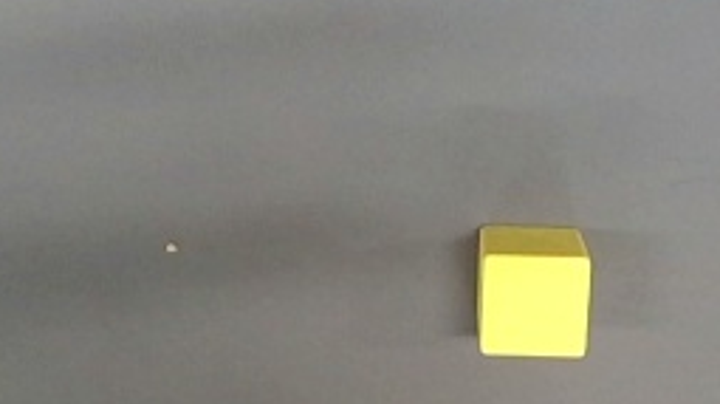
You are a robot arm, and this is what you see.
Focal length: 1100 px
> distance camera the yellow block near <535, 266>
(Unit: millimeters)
509 millimeters from the camera.
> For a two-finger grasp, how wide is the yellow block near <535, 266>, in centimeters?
Around 5.1 centimeters, I'd say.
